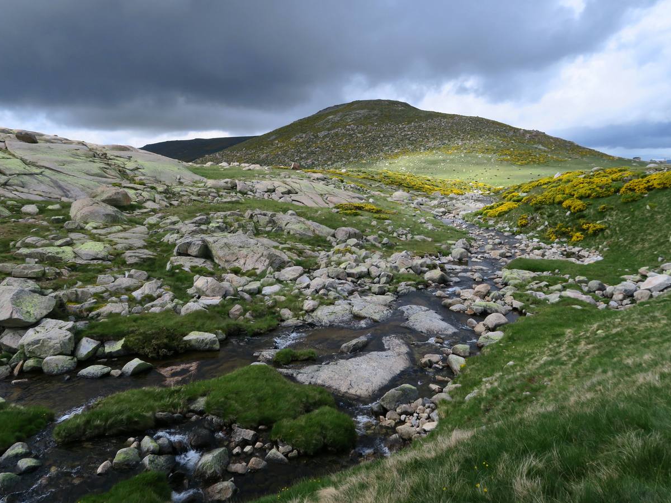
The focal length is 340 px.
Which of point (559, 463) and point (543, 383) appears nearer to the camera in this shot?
point (559, 463)

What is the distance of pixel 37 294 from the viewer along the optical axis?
1827 cm

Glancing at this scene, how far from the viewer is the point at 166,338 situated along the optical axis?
56.7 feet

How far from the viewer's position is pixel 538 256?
107 ft

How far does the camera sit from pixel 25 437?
424 inches

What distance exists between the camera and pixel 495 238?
4097cm

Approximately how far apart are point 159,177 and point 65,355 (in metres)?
44.2

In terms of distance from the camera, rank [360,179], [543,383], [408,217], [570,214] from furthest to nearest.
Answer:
[360,179] > [408,217] > [570,214] > [543,383]

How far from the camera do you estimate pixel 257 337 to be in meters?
19.3

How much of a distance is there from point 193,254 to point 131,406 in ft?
57.2

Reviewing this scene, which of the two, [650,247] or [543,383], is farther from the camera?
[650,247]

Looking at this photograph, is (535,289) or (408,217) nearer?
(535,289)

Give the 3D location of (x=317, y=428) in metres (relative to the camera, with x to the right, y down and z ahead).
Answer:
(-0.61, 6.02, 11.47)

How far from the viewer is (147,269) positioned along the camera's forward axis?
25478mm

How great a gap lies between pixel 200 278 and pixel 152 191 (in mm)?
27962

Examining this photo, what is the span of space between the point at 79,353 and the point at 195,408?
7.67m

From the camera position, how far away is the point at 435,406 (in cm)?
1330

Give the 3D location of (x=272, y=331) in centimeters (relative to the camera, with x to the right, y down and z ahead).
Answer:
(-379, 473, 1997)

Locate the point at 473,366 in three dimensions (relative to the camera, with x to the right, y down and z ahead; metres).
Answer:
(6.25, 5.20, 15.44)

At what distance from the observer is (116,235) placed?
30.0m

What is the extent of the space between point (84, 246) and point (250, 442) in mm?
23516

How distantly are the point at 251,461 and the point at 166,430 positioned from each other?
3.57 metres

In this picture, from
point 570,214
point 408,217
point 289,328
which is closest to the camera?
point 289,328
